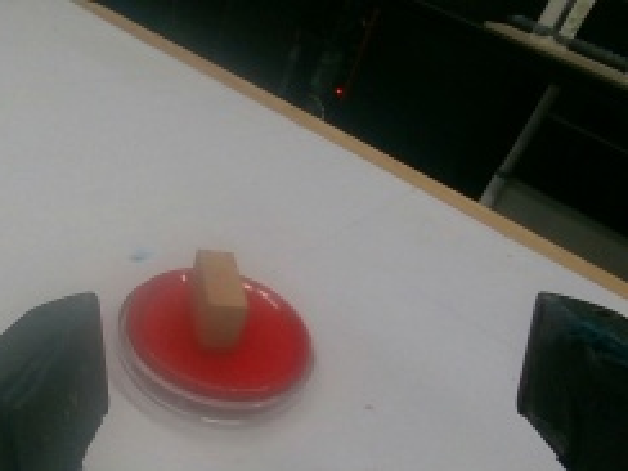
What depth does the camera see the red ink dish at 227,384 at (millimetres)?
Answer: Around 203 mm.
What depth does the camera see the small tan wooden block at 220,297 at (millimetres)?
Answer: Around 204 mm.
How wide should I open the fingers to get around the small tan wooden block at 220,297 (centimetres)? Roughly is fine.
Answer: Around 2 cm.
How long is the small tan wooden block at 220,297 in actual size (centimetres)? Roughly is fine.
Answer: Around 4 cm.
